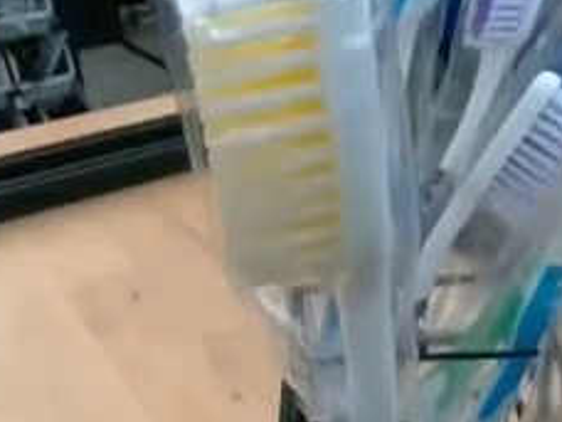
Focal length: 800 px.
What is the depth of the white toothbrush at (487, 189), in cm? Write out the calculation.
Actual size ≈ 1.2 cm
Edges: (465, 173), (527, 218)
Size in pixels = √((527 - 465)² + (218 - 173)²) = 77 px
Depth = focal length · actual size / size in pixels = 800 · 1.2 / 77 = 12.5 cm
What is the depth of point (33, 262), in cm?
42.3
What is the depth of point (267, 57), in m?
0.087
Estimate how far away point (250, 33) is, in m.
0.086
